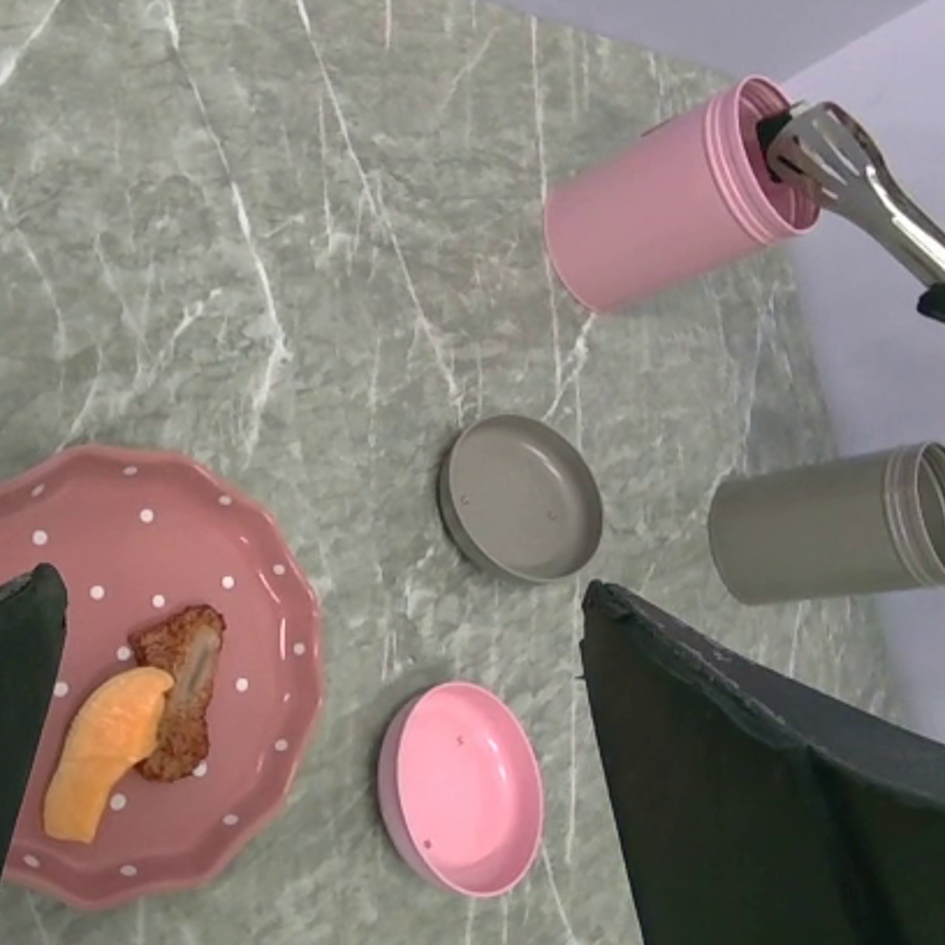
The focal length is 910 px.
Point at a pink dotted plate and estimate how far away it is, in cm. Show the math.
Position in the image: (151, 536)
Opposite edges: (42, 463), (219, 872)
Span in the image = sqrt((219 - 42)^2 + (872 - 463)^2) = 446 px
Actual span ≈ 19.5 cm
Distance from the camera = focal length * actual span / span in the image = 910 * 19.5 / 446 = 39.8 cm
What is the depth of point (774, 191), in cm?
58.0
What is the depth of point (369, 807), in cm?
48.3
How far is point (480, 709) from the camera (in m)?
0.526
